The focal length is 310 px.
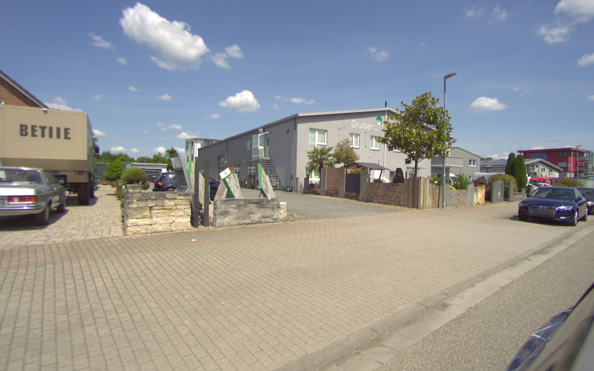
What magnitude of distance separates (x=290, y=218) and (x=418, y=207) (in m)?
7.88

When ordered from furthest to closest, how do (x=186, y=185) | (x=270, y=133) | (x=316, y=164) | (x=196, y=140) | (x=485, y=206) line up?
(x=196, y=140) > (x=270, y=133) > (x=316, y=164) > (x=485, y=206) > (x=186, y=185)

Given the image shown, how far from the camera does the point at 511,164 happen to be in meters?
27.8

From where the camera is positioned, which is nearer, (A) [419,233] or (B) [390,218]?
(A) [419,233]

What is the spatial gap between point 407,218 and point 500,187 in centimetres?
1474

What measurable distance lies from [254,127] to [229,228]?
84.9ft

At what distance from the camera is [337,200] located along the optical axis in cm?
1767

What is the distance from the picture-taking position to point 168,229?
23.1ft

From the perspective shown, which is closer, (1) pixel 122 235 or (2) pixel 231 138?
(1) pixel 122 235

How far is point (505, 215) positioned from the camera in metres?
13.5

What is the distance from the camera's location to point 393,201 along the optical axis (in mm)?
16251

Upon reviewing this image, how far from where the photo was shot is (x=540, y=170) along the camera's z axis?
65.0 meters

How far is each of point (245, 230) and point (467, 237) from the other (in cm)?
573

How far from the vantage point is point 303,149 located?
82.6 feet

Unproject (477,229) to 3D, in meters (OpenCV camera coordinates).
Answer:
(5.37, 1.28, 9.30)

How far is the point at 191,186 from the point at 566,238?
1046 cm

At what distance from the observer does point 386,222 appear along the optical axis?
1005cm

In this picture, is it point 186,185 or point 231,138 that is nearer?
point 186,185

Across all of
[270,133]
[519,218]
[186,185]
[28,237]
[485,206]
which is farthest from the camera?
[270,133]

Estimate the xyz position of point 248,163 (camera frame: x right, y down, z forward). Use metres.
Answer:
(-5.49, -2.34, 34.63)

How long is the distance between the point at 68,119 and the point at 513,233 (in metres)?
14.9

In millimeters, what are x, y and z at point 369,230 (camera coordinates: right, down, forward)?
(1937, 1164, 8314)

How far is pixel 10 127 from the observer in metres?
9.97
